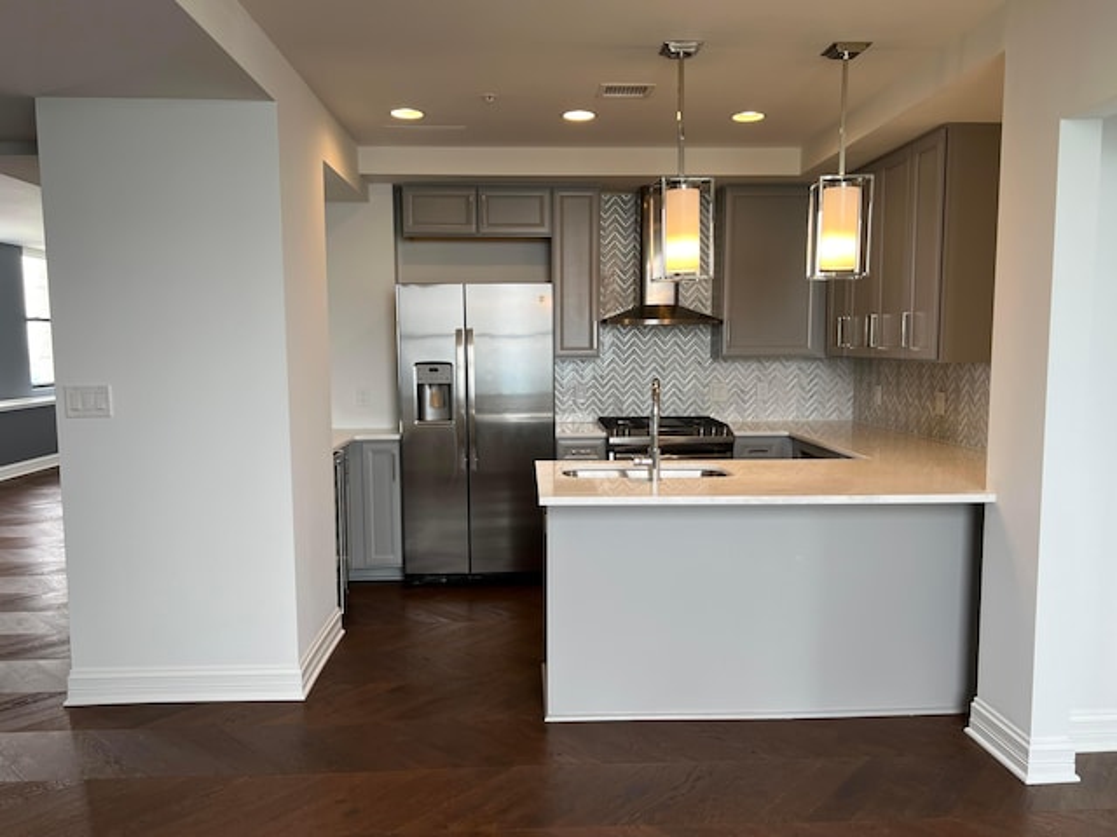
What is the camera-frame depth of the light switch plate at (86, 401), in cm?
317.8
